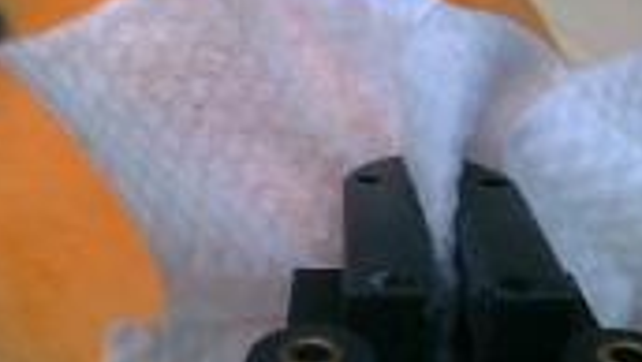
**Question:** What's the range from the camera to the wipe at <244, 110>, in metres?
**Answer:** 0.110 m from the camera.

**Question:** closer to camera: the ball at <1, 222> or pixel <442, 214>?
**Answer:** That's pixel <442, 214>.

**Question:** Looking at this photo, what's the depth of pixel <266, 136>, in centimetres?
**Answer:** Around 10.9 cm.

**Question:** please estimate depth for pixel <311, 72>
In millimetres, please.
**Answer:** Looks like 112 mm.

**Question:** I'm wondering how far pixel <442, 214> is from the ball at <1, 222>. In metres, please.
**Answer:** I'd say 0.073 m.

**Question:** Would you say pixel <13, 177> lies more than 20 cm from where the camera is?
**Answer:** No.

